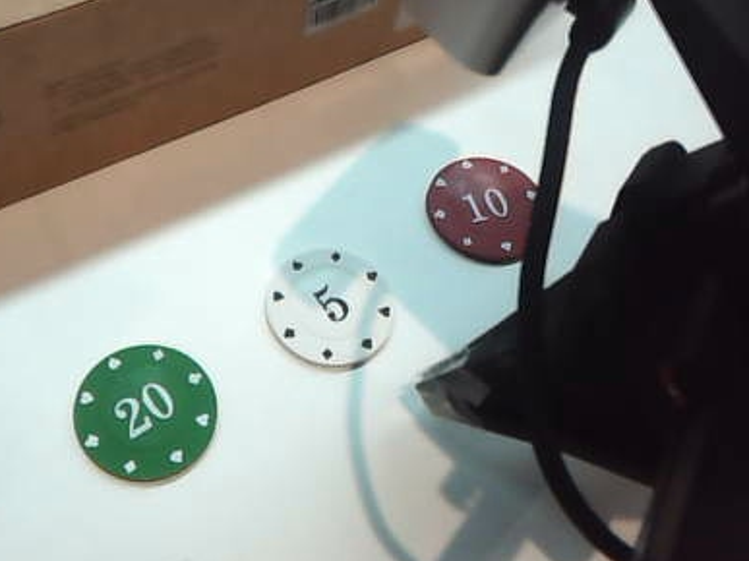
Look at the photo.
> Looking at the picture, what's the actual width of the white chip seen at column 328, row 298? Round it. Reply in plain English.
The width of the white chip seen at column 328, row 298 is 4 centimetres.
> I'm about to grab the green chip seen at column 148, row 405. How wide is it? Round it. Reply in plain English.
The breadth of the green chip seen at column 148, row 405 is about 4 centimetres.
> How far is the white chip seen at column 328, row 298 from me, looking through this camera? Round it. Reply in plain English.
From the lens, the white chip seen at column 328, row 298 is about 26 centimetres away.
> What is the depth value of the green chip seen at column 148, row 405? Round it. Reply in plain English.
The green chip seen at column 148, row 405 is at a depth of 24 centimetres.
